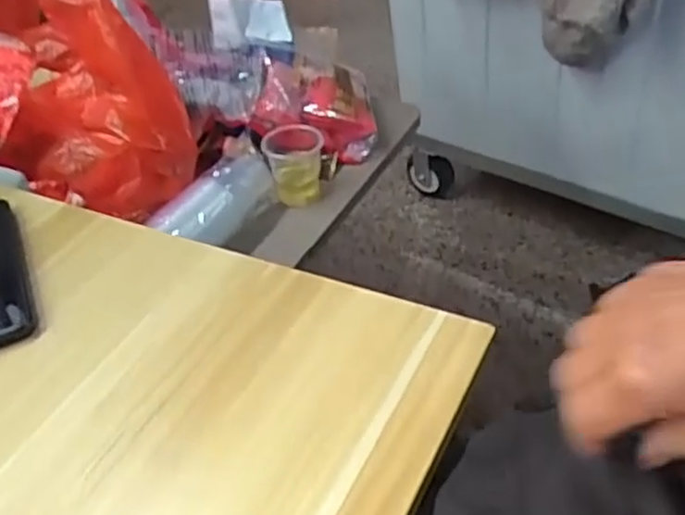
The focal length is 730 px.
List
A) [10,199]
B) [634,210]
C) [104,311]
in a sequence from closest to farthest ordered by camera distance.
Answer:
[104,311]
[10,199]
[634,210]

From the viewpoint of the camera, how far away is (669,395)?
10.67 inches

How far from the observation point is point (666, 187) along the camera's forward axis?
128.3 centimetres

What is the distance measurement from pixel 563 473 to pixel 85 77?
648mm

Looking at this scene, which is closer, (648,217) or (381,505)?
(381,505)

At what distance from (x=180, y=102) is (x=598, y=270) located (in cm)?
93.9

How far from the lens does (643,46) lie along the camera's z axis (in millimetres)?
1078

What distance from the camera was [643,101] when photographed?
115.9 cm

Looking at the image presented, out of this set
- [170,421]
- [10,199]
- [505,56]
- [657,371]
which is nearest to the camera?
[657,371]

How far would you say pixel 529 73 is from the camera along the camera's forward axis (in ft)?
3.813

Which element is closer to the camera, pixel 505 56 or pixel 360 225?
pixel 505 56

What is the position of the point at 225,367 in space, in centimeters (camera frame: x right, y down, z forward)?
(-6.8, 6.4, 42.5)

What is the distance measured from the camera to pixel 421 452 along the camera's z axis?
366 mm

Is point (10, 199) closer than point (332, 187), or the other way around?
point (10, 199)

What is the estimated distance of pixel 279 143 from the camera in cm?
85.0

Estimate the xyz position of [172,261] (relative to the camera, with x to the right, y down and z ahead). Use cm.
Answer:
(-11.3, 0.3, 48.9)

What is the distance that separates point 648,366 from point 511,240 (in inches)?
49.14

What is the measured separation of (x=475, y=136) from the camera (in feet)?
4.455

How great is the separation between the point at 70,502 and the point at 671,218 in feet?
3.968

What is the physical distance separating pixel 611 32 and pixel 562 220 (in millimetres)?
550

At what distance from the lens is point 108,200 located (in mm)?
731

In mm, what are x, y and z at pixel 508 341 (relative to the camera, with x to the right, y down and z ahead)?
(304, 153, 1340)

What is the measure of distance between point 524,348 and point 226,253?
0.947m
